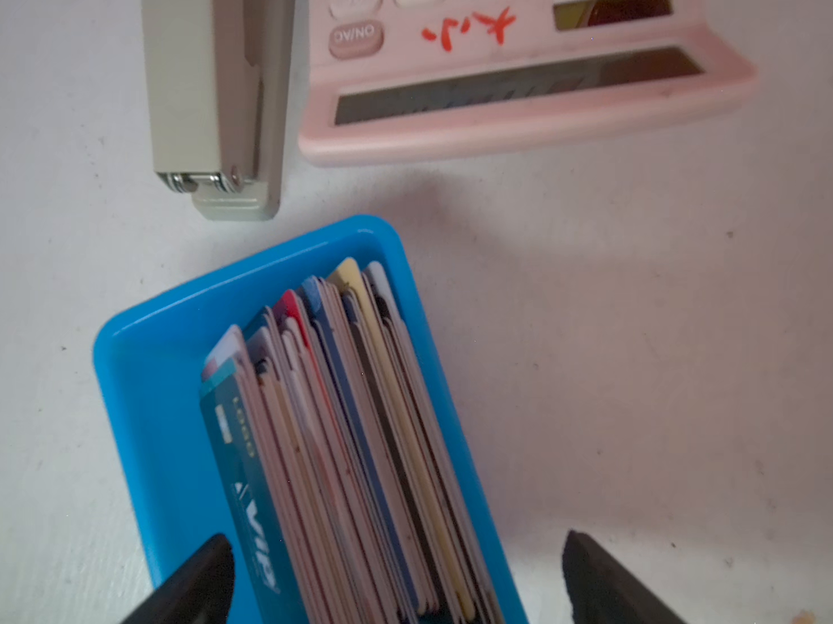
Q: With a gradient filter shading the lower part of the frame, which of the credit cards at (343, 471) or the calculator at (519, 111) receives heavier shading?
A: the credit cards
Q: Measuring distance in pixels from the image's bottom edge, which of the credit cards at (343, 471) or the stapler at (219, 106) is farther?
A: the stapler
Q: From which side should air be blown at the stapler at (219, 106) to move it toward the photo's middle, left or right?
A: left
Q: Splitting the image down the middle, would the left piece hold less or more of the stapler at (219, 106) than the right piece?
A: more
